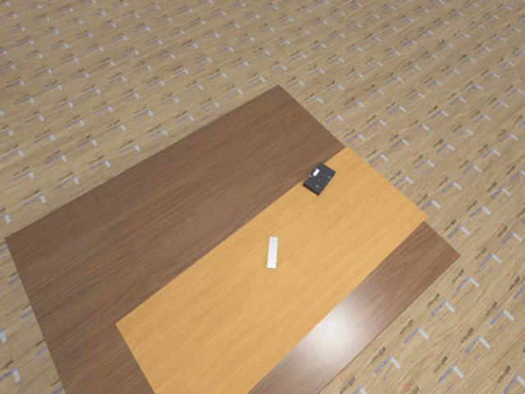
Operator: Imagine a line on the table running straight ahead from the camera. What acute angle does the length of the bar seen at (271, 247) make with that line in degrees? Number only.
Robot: 4
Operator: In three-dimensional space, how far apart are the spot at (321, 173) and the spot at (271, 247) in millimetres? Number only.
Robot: 214
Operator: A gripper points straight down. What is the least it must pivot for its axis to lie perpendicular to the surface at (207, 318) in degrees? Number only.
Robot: 0
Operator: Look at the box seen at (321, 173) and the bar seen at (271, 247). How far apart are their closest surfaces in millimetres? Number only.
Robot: 142
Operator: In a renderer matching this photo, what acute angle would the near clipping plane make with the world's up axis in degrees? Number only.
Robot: 64
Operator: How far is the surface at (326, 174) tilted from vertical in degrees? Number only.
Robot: 89
